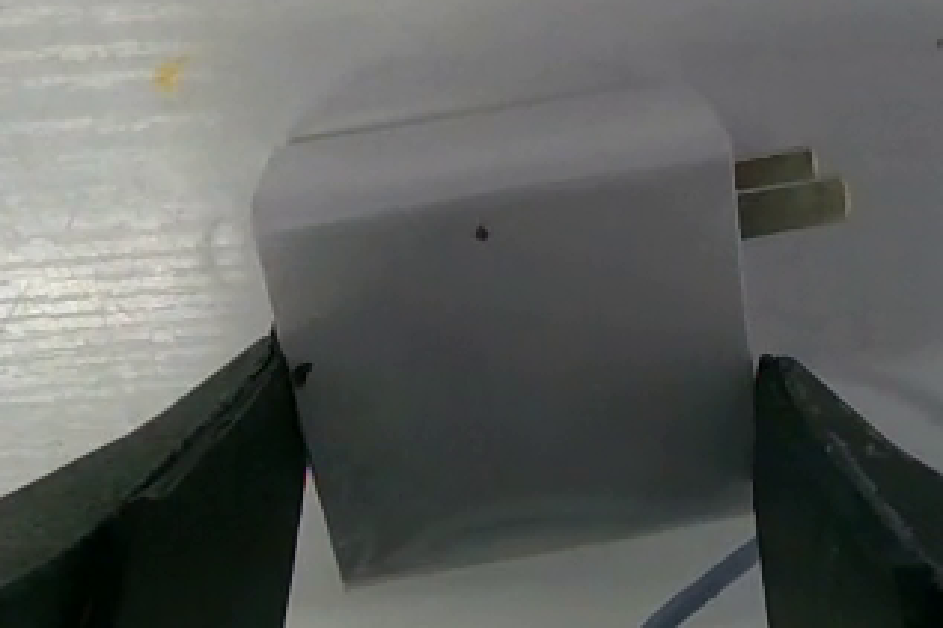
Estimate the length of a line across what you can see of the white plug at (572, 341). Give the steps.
Real span ≈ 5.7 cm
Edges: (533, 103), (605, 537)
Span in the image = √((605 - 533)² + (537 - 103)²) = 440 px
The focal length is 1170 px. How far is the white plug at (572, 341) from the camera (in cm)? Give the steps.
Depth = focal length × real span / span in the image = 1170 × 5.7 / 440 = 15.2 cm
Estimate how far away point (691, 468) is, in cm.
15.0
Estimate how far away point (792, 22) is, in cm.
15.7
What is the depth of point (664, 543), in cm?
18.4
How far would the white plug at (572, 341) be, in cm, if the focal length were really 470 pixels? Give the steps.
Depth = focal length × real span / span in the image = 470 × 5.7 / 440 = 6.1 cm
